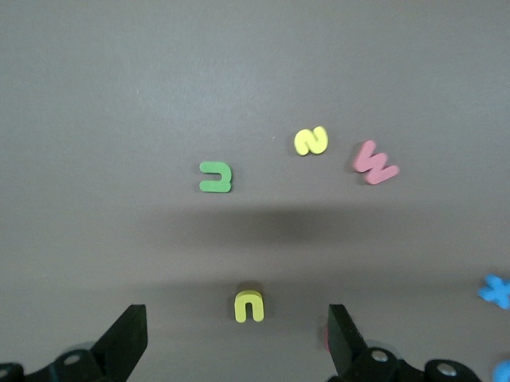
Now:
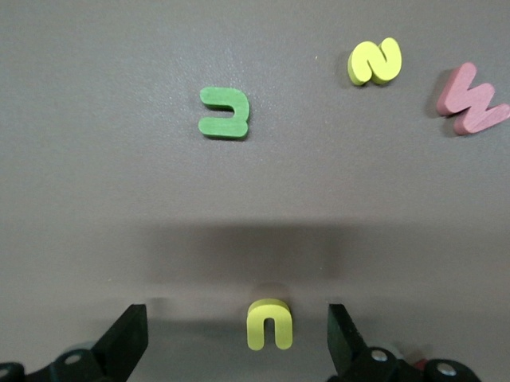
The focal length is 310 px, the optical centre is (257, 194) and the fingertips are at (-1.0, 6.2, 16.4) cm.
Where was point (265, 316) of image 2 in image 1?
[246, 301]
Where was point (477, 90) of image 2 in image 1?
[376, 157]
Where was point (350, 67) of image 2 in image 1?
[295, 145]
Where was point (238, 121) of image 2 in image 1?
[224, 182]
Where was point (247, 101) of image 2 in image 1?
[230, 169]
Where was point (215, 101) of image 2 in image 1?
[209, 170]
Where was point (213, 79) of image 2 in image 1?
[208, 157]
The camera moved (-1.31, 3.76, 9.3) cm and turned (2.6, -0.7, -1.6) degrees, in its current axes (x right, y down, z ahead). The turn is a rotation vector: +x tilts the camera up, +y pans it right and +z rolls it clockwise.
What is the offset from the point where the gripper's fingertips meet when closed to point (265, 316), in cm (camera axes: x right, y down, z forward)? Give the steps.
Match in image 1: (246, 301)
Lens distortion: small
Without the rotation = (246, 301) rotated by (-2.6, 0.7, 1.6) degrees = (246, 317)
Disparity in x = 246 - 265 = -19 px
Pixels from centre = 246 - 257 = -11 px
Depth = (focal length * move right - pixels from centre * move ahead) / disparity = (310 * (-1.31) - (-11) * 9.3) / (-19) = (-406.1 - (-102.3)) / (-19) = -303.8 / (-19) = 16.0 cm
Right of the camera = (x - centre x) * depth / focal length = (265 - 257) * 16.0 / 310 = 0.4 cm
Down from the camera = (y - centre y) * depth / focal length = (316 - 194) * 16.0 / 310 = 6.3 cm
Offset = (right, down, depth) - fingertips = (0.4, 6.3, 16.0) - (-1.0, 6.2, 16.4) = (1.4, 0.1, -0.4) cm
Between the fingers? yes
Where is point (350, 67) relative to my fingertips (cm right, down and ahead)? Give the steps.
Match in image 1: (295, 145)
Lens distortion: small
Without the rotation = (295, 145) rotated by (-2.6, 0.7, 1.6) degrees = (300, 160)
Disparity in y = 160 - 67 = 93 px
Pixels from centre = 160 - 194 = -34 px
Depth = (focal length * move down - pixels from centre * move ahead) / disparity = (310 * 3.76 - (-34) * 9.3) / 93 = (1165.6 - (-316.2)) / 93 = 1481.8 / 93 = 15.9 cm
Right of the camera = (x - centre x) * depth / focal length = (350 - 257) * 15.9 / 310 = 4.8 cm
Down from the camera = (y - centre y) * depth / focal length = (67 - 194) * 15.9 / 310 = -6.5 cm
Offset = (right, down, depth) - fingertips = (4.8, -6.5, 15.9) - (-1.0, 6.2, 16.4) = (5.8, -12.7, -0.5) cm
Between the fingers? no
